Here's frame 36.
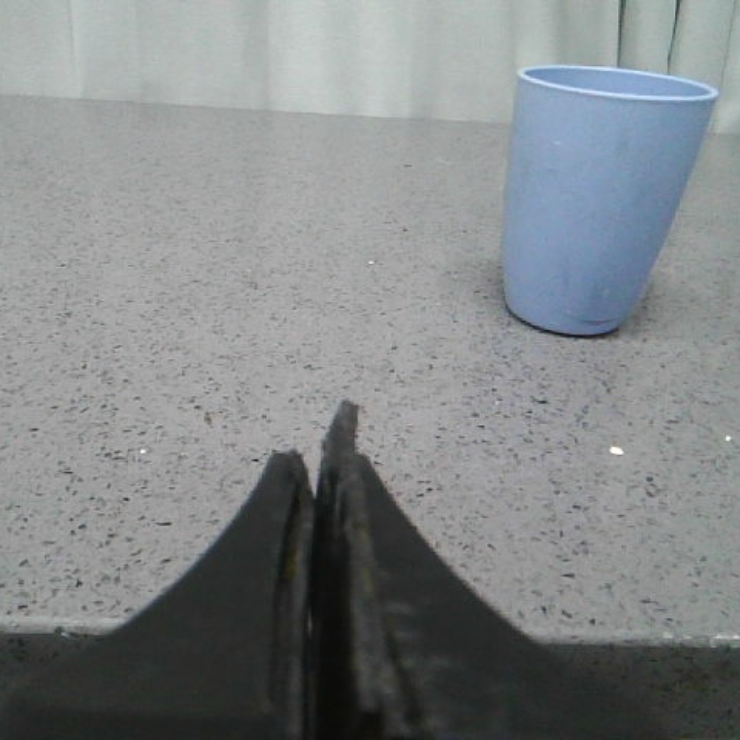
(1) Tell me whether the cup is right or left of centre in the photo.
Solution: right
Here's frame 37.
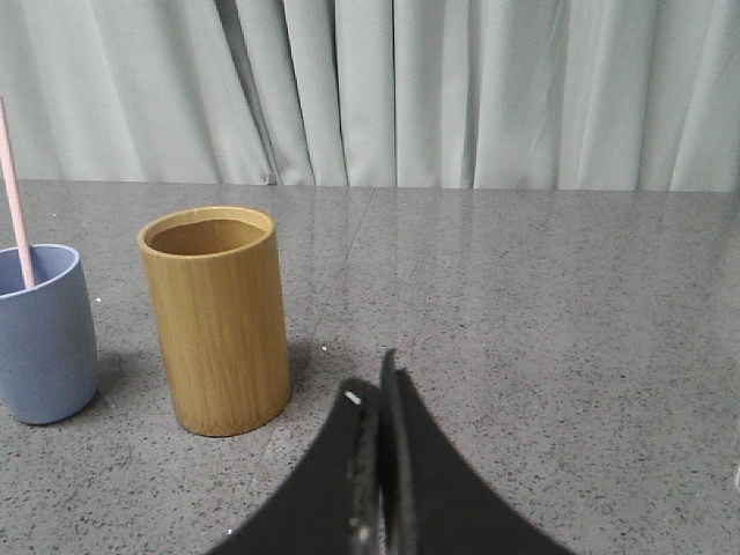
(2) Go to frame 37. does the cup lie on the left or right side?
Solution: left
